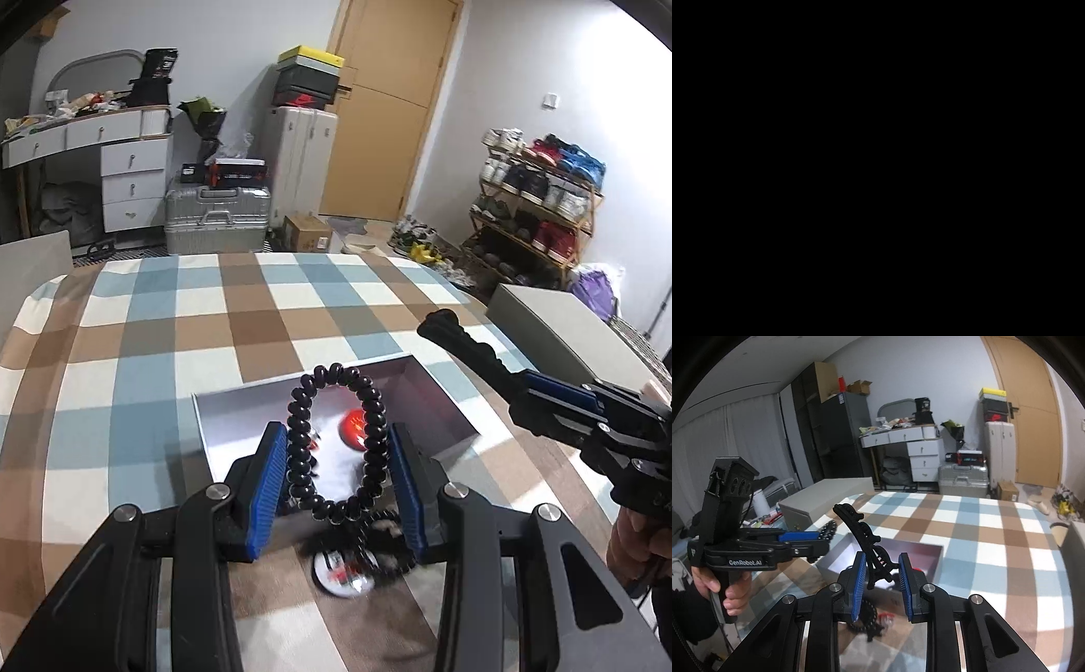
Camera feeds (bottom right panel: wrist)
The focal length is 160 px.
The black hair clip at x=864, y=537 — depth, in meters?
0.138 m

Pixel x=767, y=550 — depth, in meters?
0.108 m

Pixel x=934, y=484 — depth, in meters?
1.719 m

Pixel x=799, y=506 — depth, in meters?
0.583 m

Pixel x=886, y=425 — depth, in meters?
1.643 m

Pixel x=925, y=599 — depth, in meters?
0.072 m

